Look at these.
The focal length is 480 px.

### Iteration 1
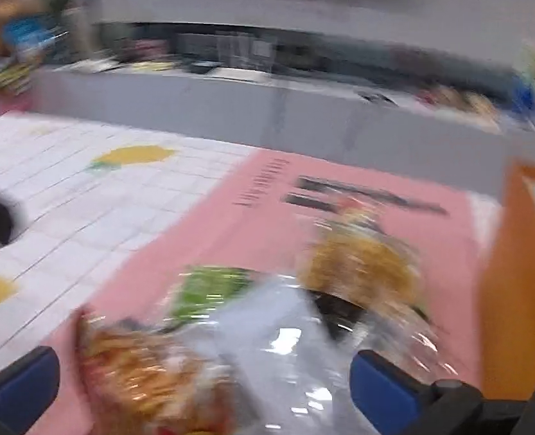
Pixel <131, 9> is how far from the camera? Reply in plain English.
Roughly 1916 mm from the viewpoint.
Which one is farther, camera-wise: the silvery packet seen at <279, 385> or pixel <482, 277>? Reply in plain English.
pixel <482, 277>

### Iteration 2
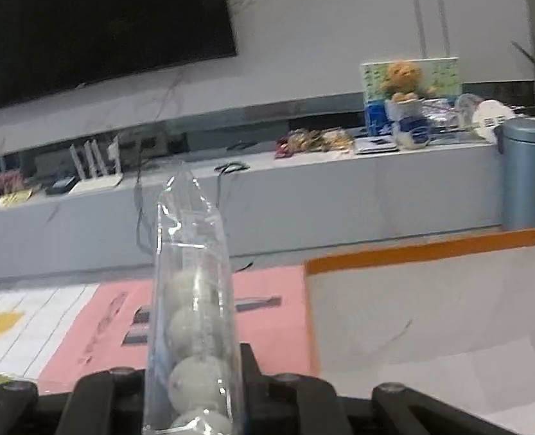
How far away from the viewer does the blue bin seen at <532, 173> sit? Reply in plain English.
I'd estimate 1327 mm.
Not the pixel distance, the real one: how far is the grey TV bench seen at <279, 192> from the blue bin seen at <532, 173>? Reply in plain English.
The distance is about 832 mm.
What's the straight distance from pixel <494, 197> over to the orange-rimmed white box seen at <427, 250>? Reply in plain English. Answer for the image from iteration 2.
I'd say 1363 mm.
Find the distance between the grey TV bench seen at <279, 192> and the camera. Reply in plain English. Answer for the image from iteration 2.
Approximately 1577 mm.
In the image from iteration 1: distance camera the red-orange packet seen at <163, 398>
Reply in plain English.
165 mm from the camera.
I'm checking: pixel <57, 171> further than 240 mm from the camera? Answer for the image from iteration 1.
Yep
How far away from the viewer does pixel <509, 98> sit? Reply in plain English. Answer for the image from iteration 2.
Pixel <509, 98> sits about 1692 mm away.
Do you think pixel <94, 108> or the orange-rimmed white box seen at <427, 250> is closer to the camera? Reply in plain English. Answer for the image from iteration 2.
The orange-rimmed white box seen at <427, 250> is closest.
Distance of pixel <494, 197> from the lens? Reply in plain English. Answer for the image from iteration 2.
Around 1540 mm.
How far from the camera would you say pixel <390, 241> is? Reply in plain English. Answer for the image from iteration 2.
The depth is 1615 mm.
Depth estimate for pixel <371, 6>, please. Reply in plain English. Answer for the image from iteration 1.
Pixel <371, 6> sits about 1614 mm away.
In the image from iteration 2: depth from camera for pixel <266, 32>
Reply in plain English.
It's 1650 mm away.
